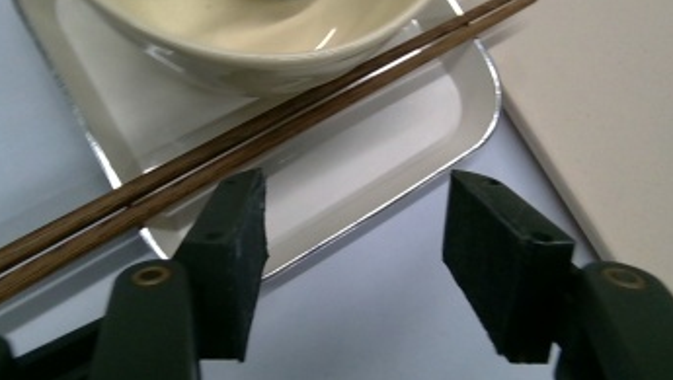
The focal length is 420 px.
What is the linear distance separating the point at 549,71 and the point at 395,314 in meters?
0.14

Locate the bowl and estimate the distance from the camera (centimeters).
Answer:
[291, 32], 16.7 centimeters

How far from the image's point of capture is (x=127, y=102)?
15.7cm

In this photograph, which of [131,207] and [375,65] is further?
[375,65]

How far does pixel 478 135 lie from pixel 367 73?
5.3 centimetres

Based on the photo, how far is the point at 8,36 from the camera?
0.15 metres

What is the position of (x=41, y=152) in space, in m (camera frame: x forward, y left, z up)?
(0.150, 0.109, 0.014)

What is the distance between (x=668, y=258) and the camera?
202mm

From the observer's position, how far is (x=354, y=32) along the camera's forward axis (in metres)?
0.16

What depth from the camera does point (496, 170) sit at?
0.19 m

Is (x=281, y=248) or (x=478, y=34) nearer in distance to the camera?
(x=281, y=248)

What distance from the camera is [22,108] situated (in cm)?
15.1

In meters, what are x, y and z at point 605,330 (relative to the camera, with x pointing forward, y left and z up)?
(0.062, -0.038, -0.020)

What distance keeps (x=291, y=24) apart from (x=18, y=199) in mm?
121

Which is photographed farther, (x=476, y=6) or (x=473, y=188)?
(x=476, y=6)

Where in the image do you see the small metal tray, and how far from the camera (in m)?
[408, 156], 0.180 m

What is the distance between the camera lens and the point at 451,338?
0.17 meters

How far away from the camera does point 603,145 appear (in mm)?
204

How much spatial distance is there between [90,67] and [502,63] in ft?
0.57
